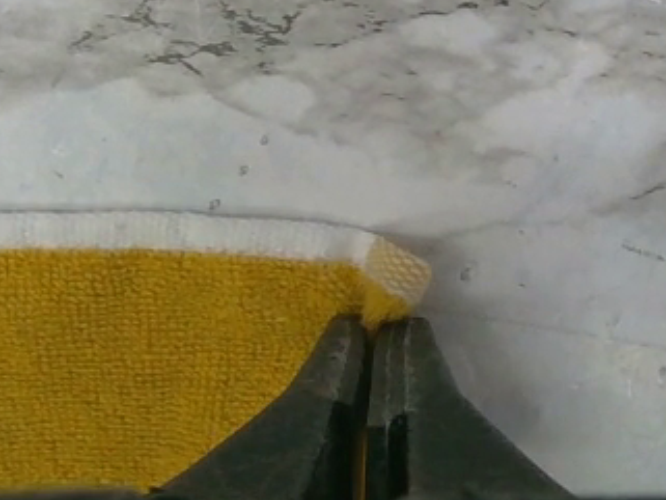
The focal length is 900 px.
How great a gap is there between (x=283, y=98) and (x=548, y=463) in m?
0.08

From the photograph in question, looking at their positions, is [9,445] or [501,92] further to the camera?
[9,445]

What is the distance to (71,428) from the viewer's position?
0.17m

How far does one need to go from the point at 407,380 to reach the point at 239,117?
58 mm

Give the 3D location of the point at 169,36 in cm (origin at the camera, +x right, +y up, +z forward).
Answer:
(-2.6, 3.4, 14.5)

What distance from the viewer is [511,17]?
0.448 ft

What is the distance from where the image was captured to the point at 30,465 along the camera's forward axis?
168mm

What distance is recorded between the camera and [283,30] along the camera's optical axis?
14.2cm

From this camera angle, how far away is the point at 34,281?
6.27 inches

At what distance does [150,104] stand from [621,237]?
0.08 metres

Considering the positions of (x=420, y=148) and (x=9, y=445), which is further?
(x=9, y=445)

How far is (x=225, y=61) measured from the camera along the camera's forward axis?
5.69 inches

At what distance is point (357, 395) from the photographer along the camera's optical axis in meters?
0.11

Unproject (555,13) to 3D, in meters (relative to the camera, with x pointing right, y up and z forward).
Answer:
(0.034, 0.037, 0.135)

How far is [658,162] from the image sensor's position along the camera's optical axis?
0.456ft

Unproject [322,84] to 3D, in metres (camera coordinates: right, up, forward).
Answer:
(-0.001, 0.026, 0.143)

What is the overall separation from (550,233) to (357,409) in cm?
5.2

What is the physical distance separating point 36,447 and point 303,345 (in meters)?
0.05

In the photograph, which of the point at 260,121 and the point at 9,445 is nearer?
the point at 260,121

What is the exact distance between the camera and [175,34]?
0.14 m

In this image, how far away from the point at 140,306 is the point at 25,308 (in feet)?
0.07
